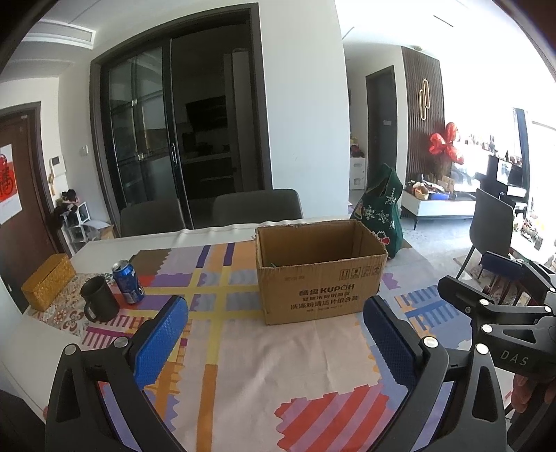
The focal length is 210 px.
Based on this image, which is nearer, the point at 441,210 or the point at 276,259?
the point at 276,259

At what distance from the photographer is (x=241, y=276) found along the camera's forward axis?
1.823ft

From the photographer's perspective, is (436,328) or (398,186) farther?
(398,186)

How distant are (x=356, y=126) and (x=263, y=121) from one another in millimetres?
2920

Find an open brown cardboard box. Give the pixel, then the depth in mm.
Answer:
[313,278], 345 mm

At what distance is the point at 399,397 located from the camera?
22.6 cm

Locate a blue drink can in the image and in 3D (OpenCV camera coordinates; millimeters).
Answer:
[128, 282], at (-362, 112, 425)

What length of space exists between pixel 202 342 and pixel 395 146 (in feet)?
10.147

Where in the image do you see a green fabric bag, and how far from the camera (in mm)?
(382, 212), 522 mm

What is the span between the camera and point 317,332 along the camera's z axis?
379 millimetres

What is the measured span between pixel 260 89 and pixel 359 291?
1.405 metres

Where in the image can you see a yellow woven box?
[49,278]

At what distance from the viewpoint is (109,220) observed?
159.3cm

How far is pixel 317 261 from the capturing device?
507 millimetres

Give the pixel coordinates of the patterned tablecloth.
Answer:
(243, 365)

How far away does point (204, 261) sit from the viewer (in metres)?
0.630

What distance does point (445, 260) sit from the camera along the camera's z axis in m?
1.583

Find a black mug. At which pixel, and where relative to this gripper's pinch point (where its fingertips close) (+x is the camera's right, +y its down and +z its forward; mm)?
(99, 303), offset (-432, 129, 242)

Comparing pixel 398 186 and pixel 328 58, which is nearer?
pixel 398 186

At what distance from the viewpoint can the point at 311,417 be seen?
22.9 cm

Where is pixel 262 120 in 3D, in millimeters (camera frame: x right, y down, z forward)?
(-87, -792, 1312)

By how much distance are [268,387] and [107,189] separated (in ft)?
6.718

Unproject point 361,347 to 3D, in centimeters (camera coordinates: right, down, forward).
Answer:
(15.9, 20.5, 33.5)
